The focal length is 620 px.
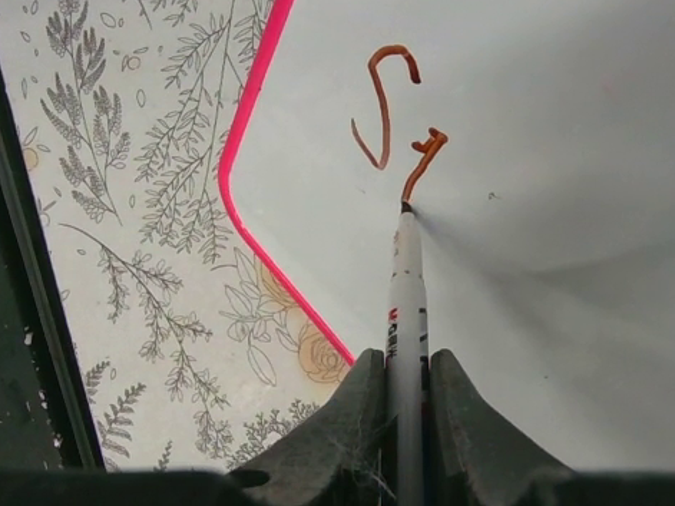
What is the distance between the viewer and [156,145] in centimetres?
29.7

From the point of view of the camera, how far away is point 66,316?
0.302 m

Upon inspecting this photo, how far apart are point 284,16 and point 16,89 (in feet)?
0.609

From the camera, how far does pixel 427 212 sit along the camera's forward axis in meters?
0.181

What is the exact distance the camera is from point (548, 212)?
15.1 centimetres

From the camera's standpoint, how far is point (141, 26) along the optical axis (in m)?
0.301

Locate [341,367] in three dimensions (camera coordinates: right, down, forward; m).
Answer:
(0.003, 0.051, 0.276)

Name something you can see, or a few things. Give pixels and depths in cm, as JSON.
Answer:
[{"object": "thin white marker", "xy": [406, 293], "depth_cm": 15.3}]

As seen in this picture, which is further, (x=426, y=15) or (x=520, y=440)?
(x=426, y=15)

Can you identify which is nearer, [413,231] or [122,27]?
[413,231]

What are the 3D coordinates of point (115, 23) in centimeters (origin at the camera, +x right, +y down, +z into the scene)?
(-10.1, -10.5, 30.4)

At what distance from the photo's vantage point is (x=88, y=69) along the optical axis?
1.001 feet

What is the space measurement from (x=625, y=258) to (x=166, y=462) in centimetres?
22.8

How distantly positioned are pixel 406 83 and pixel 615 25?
0.058 m

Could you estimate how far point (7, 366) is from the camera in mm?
305

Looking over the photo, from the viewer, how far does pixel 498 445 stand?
0.085m

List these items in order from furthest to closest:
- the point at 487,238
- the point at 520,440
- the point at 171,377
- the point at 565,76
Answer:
the point at 171,377 > the point at 487,238 > the point at 565,76 > the point at 520,440

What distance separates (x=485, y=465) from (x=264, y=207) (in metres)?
0.174
